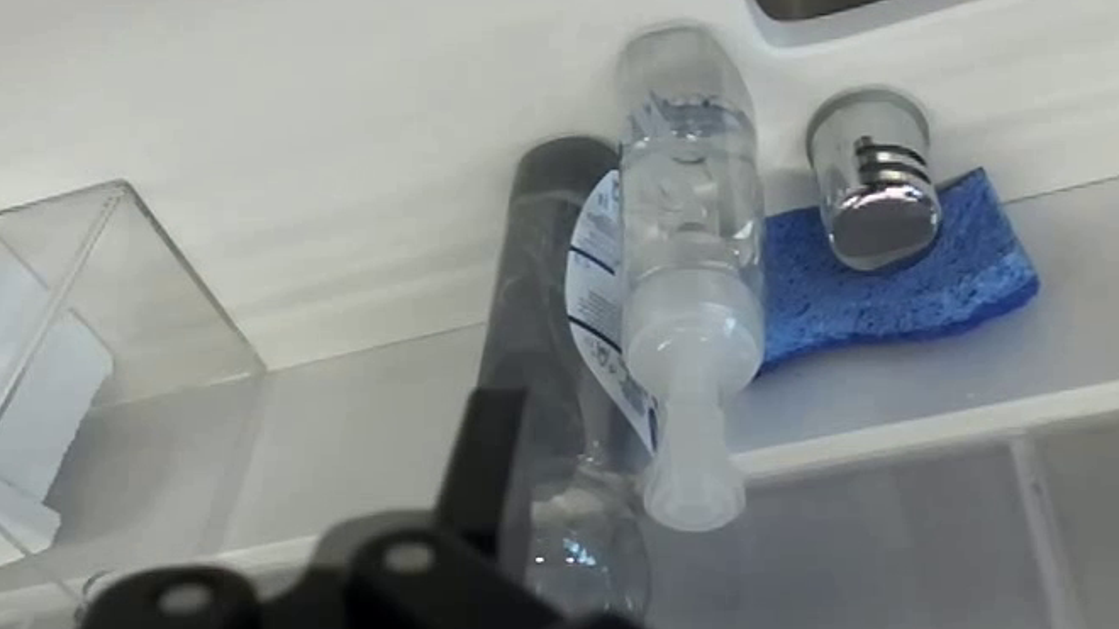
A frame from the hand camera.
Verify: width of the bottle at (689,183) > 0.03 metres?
yep
